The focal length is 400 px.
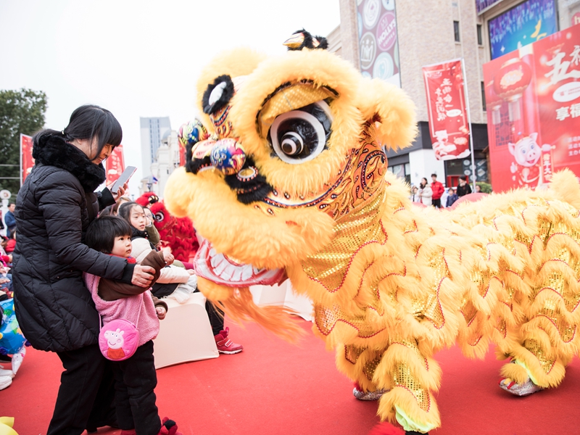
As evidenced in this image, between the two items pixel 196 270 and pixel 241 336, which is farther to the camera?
pixel 241 336

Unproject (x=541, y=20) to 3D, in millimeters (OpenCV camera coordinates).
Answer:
(7455, -5840, 11815)

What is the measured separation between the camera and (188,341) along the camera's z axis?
2882 millimetres

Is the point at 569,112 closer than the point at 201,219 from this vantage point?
No

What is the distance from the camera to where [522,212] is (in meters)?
1.83

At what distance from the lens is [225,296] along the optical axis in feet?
4.18

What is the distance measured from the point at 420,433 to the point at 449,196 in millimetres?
9450

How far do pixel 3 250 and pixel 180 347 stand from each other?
3.82 meters

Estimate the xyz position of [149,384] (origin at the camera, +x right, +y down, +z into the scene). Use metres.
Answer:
(-0.56, 0.67, 1.63)

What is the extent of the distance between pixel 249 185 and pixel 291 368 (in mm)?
1719

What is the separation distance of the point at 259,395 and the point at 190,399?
0.39 meters

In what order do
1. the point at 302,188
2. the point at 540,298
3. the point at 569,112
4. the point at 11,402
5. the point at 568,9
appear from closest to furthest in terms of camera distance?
the point at 302,188, the point at 540,298, the point at 11,402, the point at 569,112, the point at 568,9

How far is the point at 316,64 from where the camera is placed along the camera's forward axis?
1.09 m

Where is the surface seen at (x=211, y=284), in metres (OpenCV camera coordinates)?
(-0.25, 0.21, 1.28)

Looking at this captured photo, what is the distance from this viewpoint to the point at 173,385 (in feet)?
8.14

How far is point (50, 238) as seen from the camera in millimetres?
1397

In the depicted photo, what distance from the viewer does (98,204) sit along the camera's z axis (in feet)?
5.86

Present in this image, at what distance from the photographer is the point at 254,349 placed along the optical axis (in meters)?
3.04

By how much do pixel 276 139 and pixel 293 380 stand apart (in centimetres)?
165

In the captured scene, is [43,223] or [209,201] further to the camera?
[43,223]

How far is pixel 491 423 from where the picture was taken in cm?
170

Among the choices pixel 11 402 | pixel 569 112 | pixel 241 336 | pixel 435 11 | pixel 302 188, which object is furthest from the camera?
pixel 435 11

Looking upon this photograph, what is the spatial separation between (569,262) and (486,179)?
14.6m
